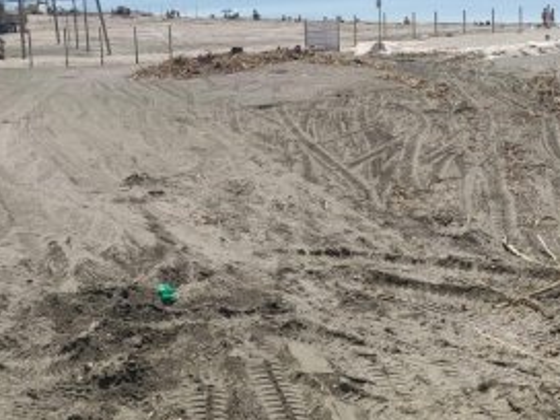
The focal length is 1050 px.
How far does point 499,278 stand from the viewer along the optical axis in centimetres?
1182

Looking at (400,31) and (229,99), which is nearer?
(229,99)

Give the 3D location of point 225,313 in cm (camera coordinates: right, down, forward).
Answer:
(-52, 98, 1003)

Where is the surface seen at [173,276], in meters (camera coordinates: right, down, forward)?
(-1.14, 0.72, 11.33)

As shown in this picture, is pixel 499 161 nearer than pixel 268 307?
No

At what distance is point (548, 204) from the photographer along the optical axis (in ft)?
51.4

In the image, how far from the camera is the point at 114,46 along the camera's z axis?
59671mm

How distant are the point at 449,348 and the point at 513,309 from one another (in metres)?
1.49

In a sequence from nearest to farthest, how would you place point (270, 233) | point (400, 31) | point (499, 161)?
point (270, 233), point (499, 161), point (400, 31)

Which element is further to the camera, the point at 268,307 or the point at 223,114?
the point at 223,114

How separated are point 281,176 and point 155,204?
311cm

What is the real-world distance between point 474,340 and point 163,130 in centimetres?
1399

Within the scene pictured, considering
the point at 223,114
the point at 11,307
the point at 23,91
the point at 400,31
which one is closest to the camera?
the point at 11,307

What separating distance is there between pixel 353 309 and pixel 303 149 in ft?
32.6

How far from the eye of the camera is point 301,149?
66.4ft

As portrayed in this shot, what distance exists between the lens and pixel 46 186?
16437mm

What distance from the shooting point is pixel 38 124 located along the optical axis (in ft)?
77.2

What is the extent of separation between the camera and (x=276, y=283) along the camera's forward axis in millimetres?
11282

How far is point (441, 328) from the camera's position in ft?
33.1

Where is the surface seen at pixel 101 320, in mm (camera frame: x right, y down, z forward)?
(-1654, 1024, 9731)

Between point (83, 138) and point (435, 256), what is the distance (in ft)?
35.6

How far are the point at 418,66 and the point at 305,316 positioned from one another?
27.2 m

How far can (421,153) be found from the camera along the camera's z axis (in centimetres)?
1961
